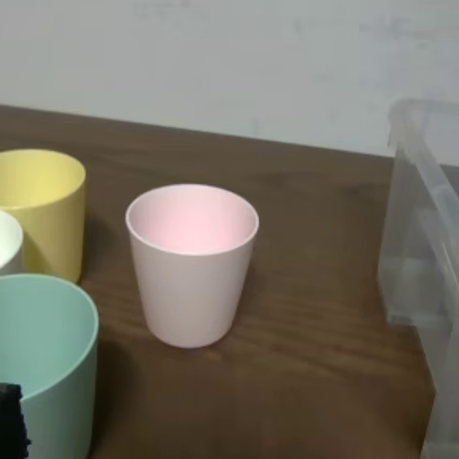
Working leftmost-first in the camera view, which should be grasped before the other, the pink cup located at (191, 221) or the green cup located at (8, 332)?
Answer: the green cup
Sorting the pink cup located at (191, 221) and the green cup located at (8, 332) by pixel row counted from the top, smallest first, which ends up first in the list: the pink cup located at (191, 221) or the green cup located at (8, 332)?
Answer: the pink cup
Suppose the image were accidentally flipped left-to-right. On which side of centre would the green cup located at (8, 332) then be, left or right?
Answer: right
